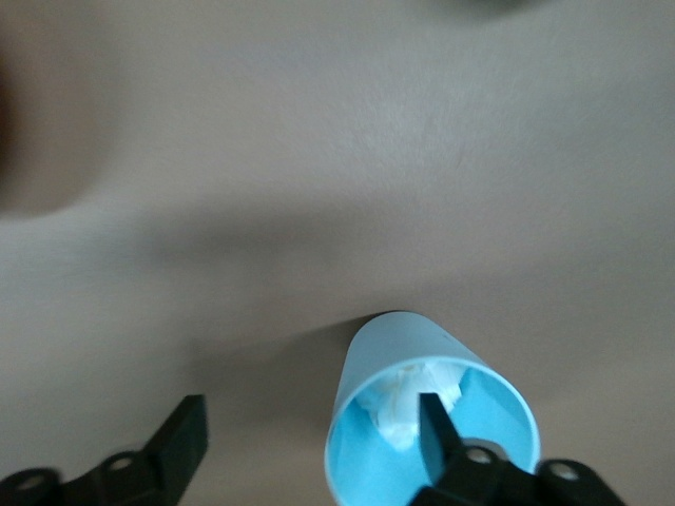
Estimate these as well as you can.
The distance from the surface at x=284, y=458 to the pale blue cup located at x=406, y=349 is 12.5 centimetres.
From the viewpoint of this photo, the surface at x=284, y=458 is 23.5 centimetres away.
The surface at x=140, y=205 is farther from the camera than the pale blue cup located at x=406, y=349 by 4.9 centimetres.
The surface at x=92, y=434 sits 23.1 centimetres from the camera.
